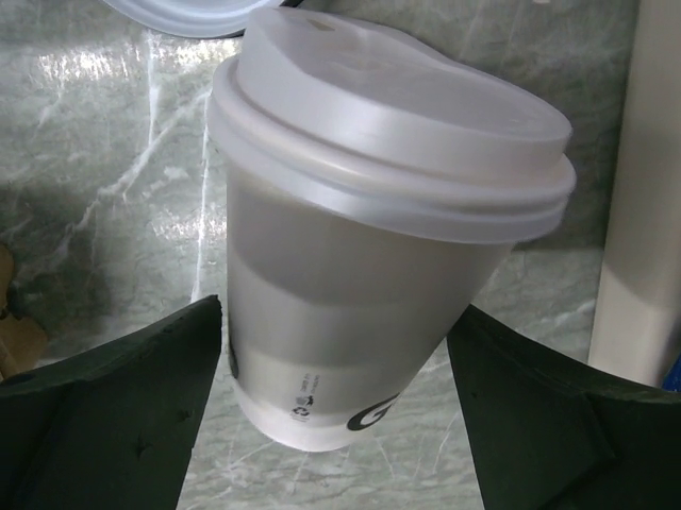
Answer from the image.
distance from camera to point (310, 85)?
About 7.6 cm.
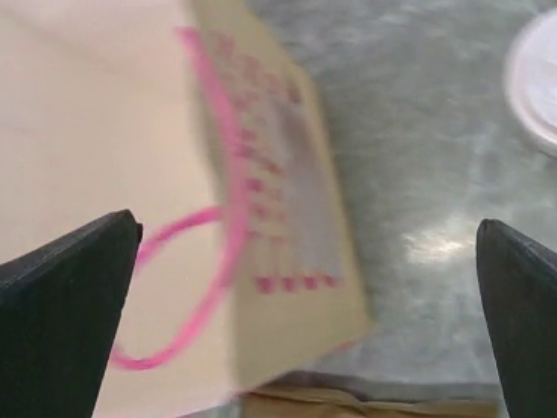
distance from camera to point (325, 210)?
About 41.5 cm.
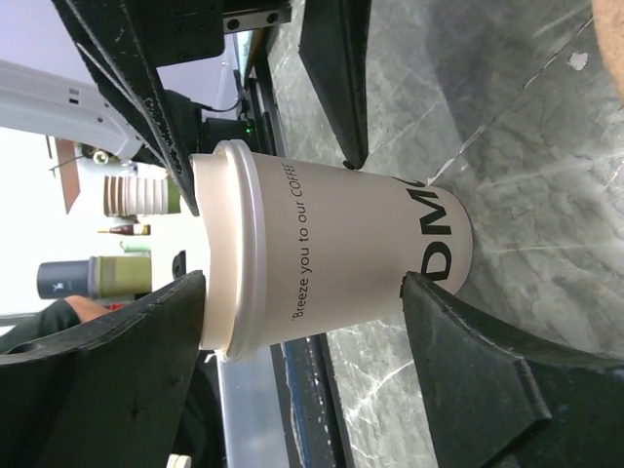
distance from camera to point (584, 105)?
About 13.1 cm.
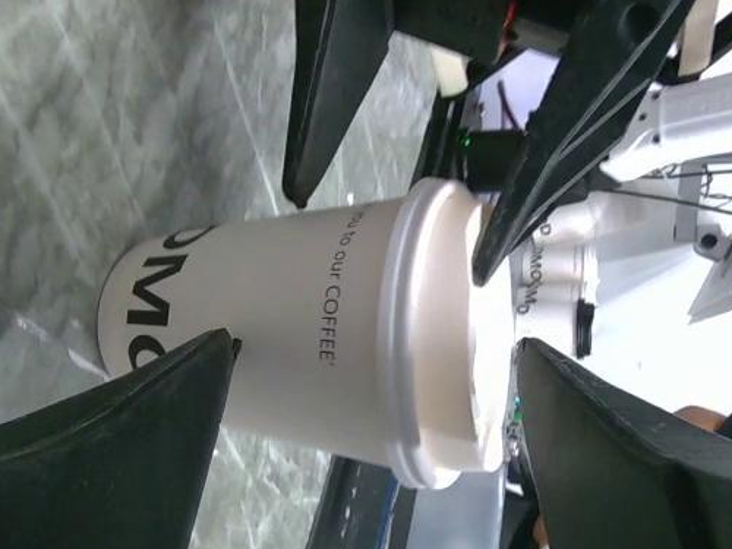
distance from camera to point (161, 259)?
About 18.6 cm.
